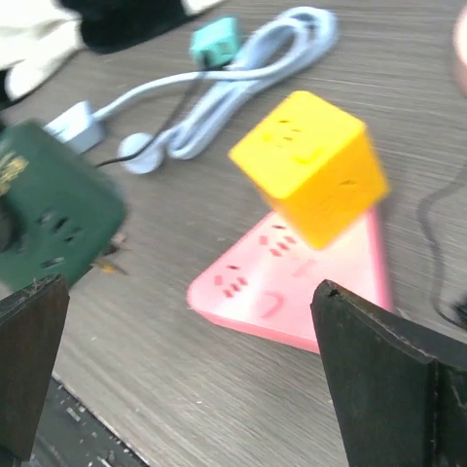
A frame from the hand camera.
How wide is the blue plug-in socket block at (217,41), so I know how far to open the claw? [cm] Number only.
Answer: 4.7
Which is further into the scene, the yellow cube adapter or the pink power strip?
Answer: pink power strip
